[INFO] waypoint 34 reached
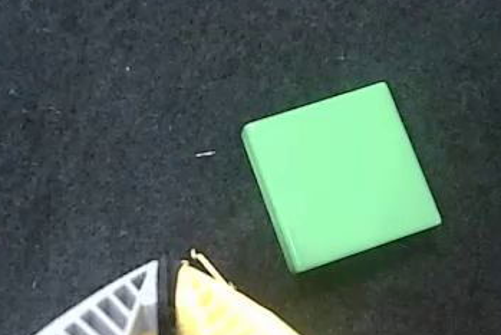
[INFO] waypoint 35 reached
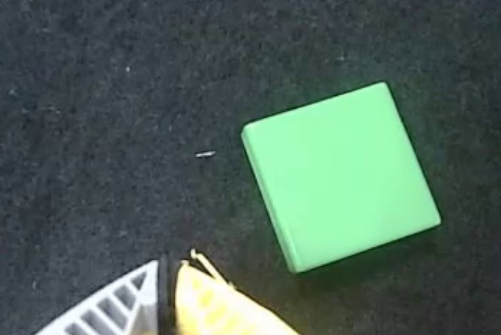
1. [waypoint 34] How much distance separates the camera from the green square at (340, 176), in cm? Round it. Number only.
14
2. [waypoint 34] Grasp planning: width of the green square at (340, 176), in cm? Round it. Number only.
4
